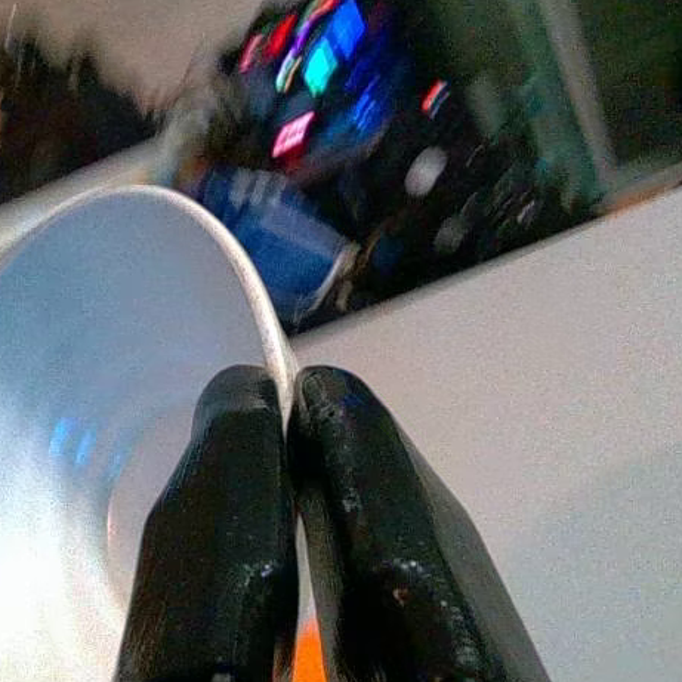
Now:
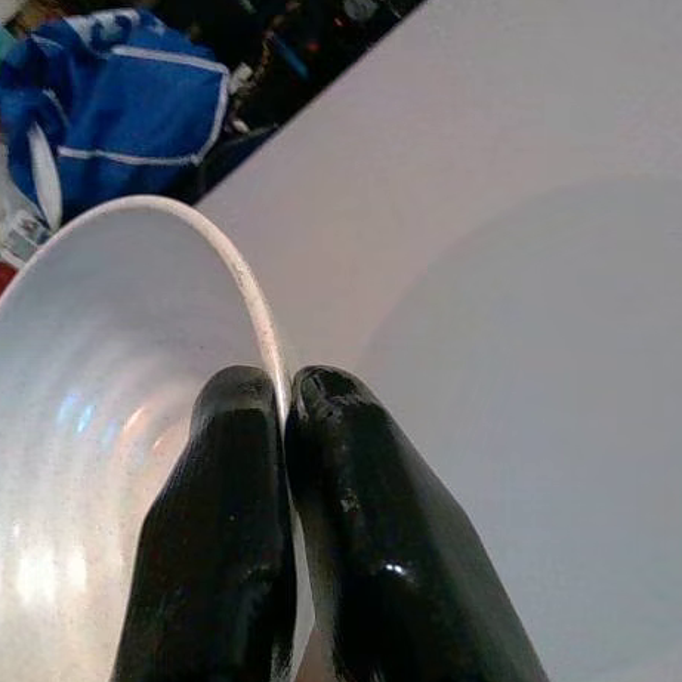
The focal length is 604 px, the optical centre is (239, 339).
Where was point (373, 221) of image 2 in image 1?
[471, 388]
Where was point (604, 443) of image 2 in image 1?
[633, 548]
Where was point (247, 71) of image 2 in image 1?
[358, 251]
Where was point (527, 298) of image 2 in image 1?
[588, 460]
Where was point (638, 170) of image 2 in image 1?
[672, 403]
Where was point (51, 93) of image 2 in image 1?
hidden
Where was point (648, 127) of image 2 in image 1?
[681, 380]
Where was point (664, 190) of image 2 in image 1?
out of view
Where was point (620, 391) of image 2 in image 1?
[647, 522]
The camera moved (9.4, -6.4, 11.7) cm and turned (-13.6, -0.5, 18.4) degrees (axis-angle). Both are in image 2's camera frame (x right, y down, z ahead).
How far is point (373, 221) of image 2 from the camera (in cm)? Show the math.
In image 1: (471, 388)
Lens distortion: small
Without the rotation = (471, 388) rotated by (13.6, 0.5, -18.4) degrees = (463, 167)
Shift in x = 463 - 373 = 90 px
Pixels from centre = 463 - 239 = 224 px
Depth = (focal length * move right - pixels from centre * move ahead) / shift = (604 * 9.4 - 224 * 11.7) / 90 = (5677.6 - 2620.8) / 90 = 3056.8 / 90 = 34.0 cm
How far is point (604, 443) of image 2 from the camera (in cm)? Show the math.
In image 1: (633, 548)
Lens distortion: small
Without the rotation = (633, 548) rotated by (13.6, 0.5, -18.4) degrees = (652, 270)
Shift in y = 270 - 443 = -173 px
Pixels from centre = 270 - 339 = -69 px
Depth = (focal length * move down - pixels from centre * move ahead) / shift = (604 * (-6.4) - (-69) * 11.7) / (-173) = (-3865.6 - (-807.3)) / (-173) = -3058.3 / (-173) = 17.7 cm
